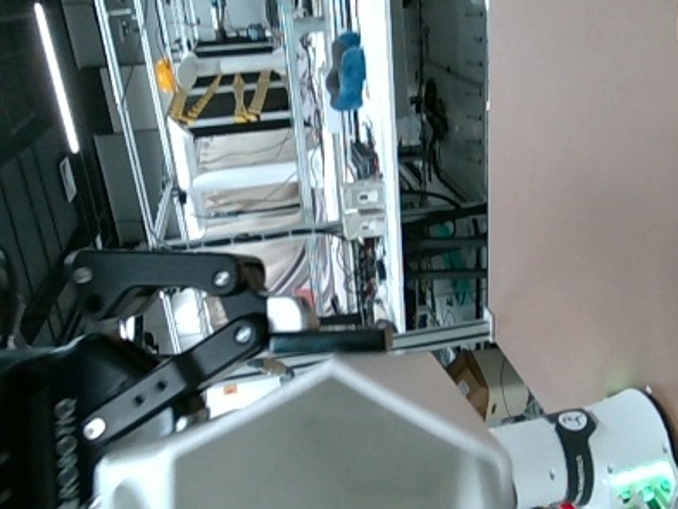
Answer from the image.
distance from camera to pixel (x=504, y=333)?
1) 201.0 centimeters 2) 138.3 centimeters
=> 2) 138.3 centimeters
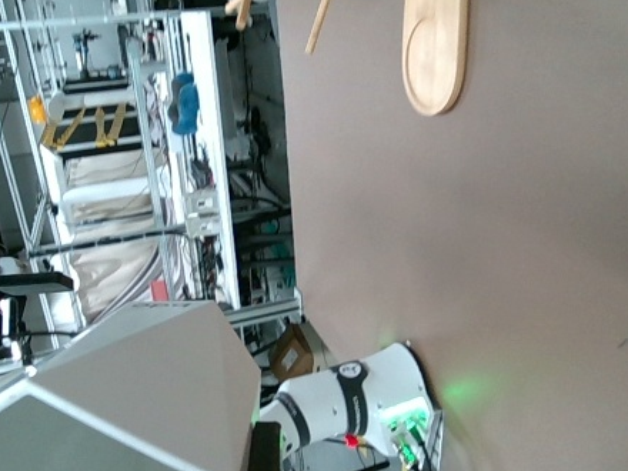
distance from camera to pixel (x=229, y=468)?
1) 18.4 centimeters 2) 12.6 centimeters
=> 2) 12.6 centimeters
